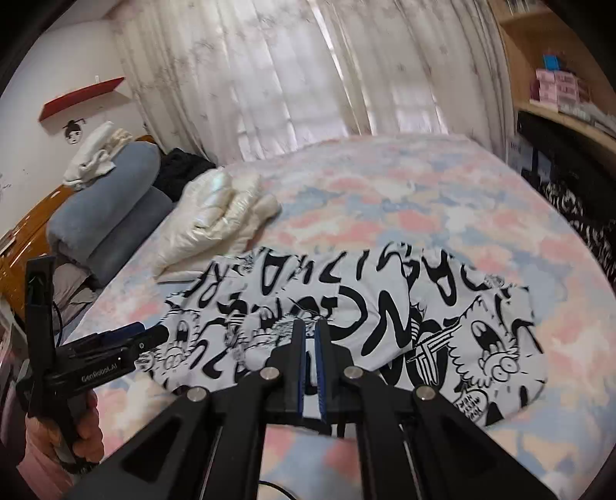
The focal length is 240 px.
pixel (377, 218) depth (centimetres) ... 52
pixel (412, 215) range from camera (centimetres) ... 50
depth offset pixel (449, 147) relative to pixel (370, 352) (centimetres) ... 50
pixel (226, 329) vs pixel (222, 382) closest ... pixel (222, 382)
spatial distance pixel (449, 147) to pixel (377, 218) (centimetres) ... 61
pixel (184, 183) range from camera (centimetres) ... 121
